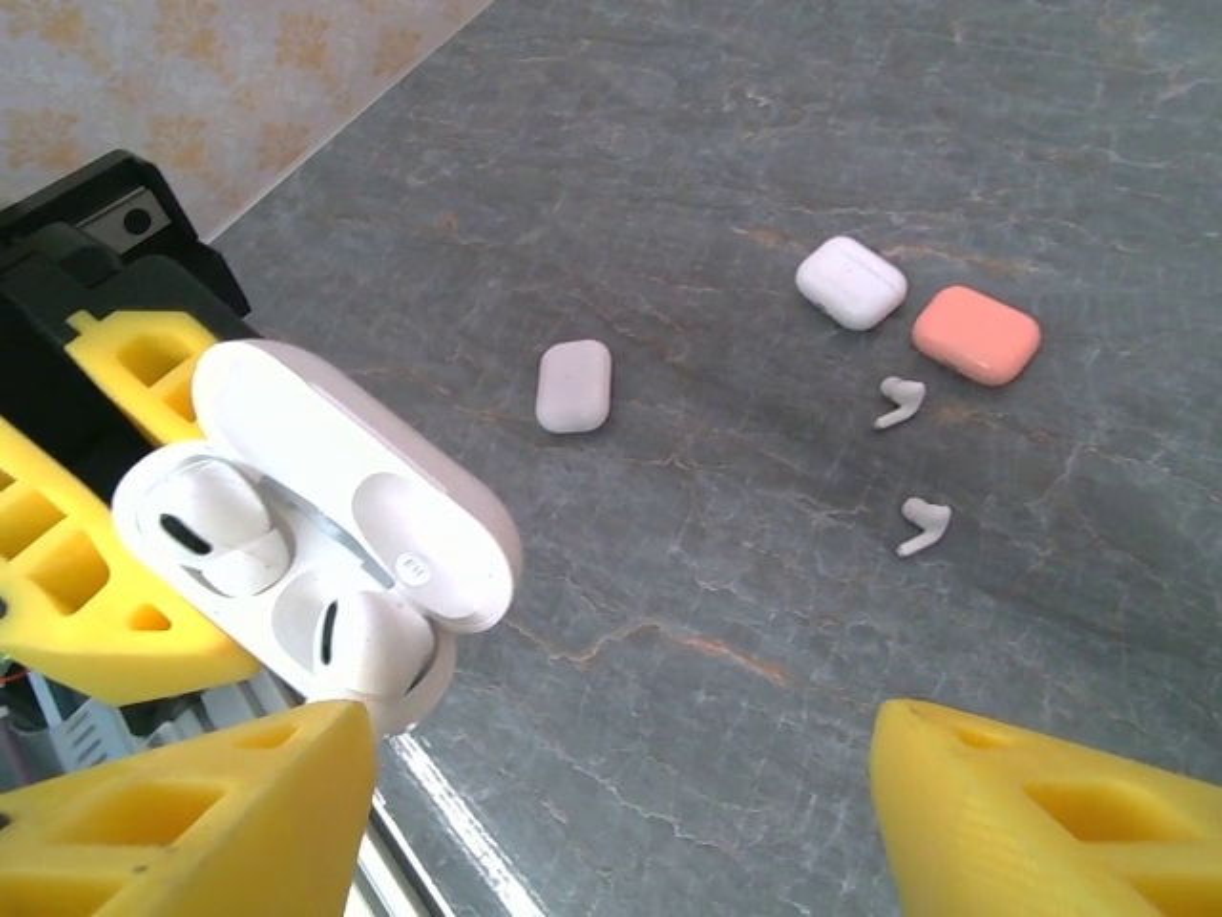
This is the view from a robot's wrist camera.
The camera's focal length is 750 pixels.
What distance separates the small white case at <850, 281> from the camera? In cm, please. 42.5 cm
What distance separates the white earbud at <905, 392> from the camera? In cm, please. 39.9 cm
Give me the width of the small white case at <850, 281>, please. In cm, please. 5.7 cm
